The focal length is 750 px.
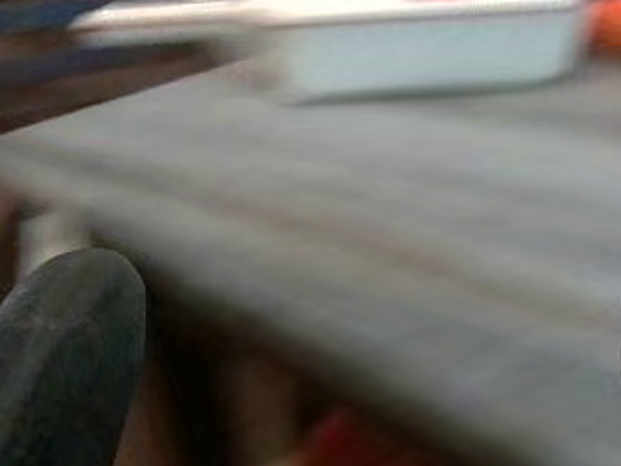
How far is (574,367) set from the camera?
0.233 m

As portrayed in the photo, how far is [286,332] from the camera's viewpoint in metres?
0.273

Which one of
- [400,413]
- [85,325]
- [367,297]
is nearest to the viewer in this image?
[85,325]

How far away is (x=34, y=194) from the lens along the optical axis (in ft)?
1.371

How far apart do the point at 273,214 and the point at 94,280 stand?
268 millimetres

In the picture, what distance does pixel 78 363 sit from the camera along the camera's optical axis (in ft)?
0.252

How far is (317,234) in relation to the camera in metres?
0.334

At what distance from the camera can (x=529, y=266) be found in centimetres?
28.9

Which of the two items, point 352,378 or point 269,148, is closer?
point 352,378

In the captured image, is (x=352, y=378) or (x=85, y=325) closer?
(x=85, y=325)

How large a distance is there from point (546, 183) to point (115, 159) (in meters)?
0.247

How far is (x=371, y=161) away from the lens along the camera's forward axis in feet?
1.323

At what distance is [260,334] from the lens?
11.02 inches

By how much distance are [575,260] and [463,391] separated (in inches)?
3.54

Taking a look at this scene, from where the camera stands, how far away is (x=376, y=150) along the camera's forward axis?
0.416 metres

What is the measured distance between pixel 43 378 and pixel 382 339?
0.196m

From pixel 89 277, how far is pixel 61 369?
0.062ft

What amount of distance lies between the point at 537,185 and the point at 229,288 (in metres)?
0.156

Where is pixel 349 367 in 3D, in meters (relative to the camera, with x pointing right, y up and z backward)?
(0.013, -0.045, -0.249)

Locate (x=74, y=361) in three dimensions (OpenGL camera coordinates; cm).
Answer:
(-2.4, -1.3, -7.6)

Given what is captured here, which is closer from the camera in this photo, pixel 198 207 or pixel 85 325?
pixel 85 325

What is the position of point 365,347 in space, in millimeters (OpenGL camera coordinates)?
(19, -39, -256)

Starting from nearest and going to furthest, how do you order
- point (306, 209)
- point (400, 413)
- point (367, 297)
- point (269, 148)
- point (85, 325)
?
1. point (85, 325)
2. point (400, 413)
3. point (367, 297)
4. point (306, 209)
5. point (269, 148)
